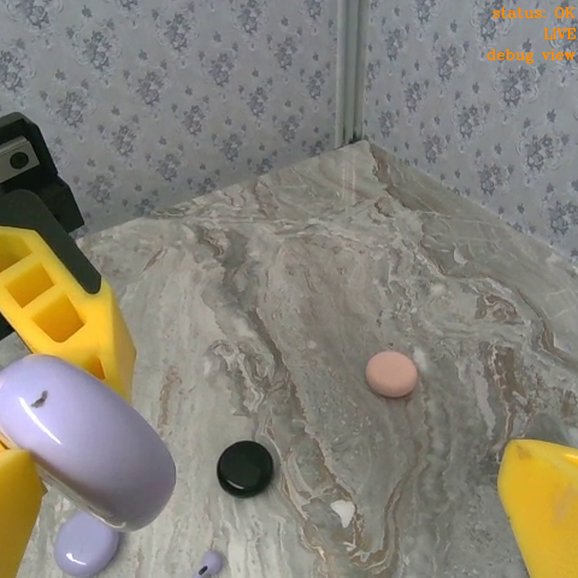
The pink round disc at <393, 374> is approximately 5.0 centimeters in width.
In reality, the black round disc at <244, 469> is 4.8 centimeters wide.
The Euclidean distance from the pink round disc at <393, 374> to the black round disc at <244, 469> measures 16.9 centimeters.
